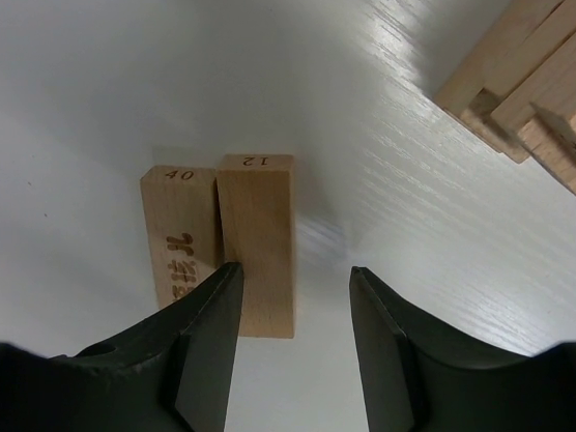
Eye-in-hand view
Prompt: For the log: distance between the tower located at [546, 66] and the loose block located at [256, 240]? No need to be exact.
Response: About 10 cm.

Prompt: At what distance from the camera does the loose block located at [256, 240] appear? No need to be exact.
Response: About 14 cm.

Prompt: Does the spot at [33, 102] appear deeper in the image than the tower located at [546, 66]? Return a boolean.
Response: True

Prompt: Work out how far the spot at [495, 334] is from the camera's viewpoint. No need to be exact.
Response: About 18 cm.

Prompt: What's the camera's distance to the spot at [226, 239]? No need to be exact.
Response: About 14 cm.

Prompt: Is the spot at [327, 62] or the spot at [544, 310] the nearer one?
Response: The spot at [327, 62].

